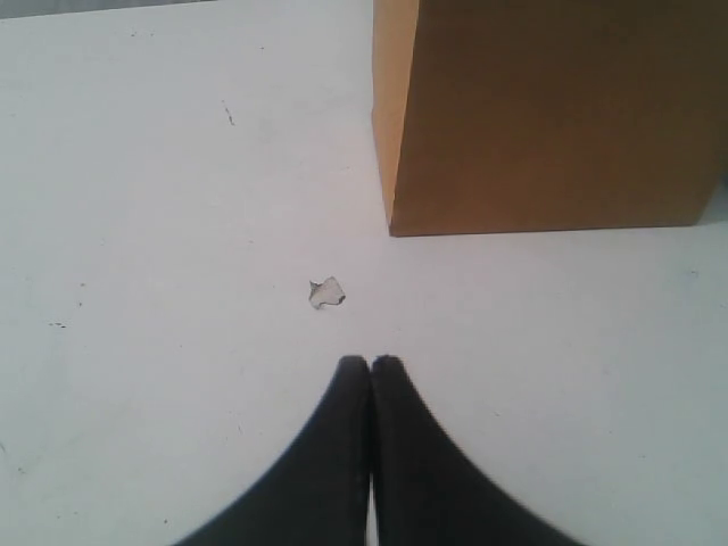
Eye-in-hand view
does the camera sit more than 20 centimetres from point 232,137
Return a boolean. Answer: True
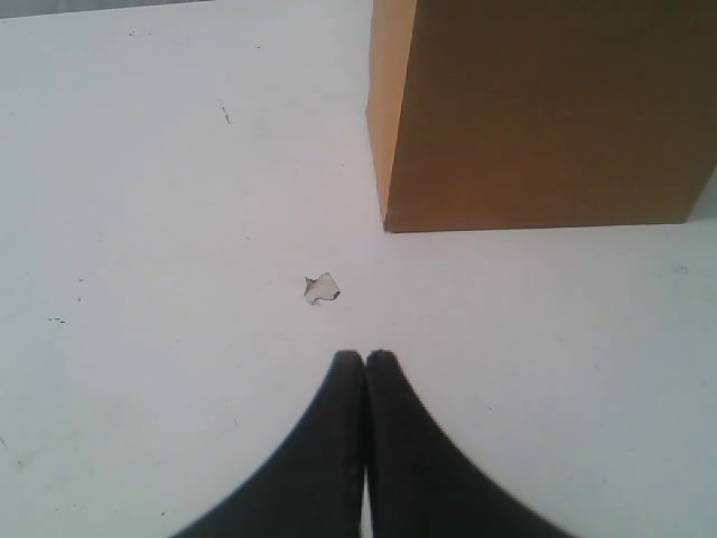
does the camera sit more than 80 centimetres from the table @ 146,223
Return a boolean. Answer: False
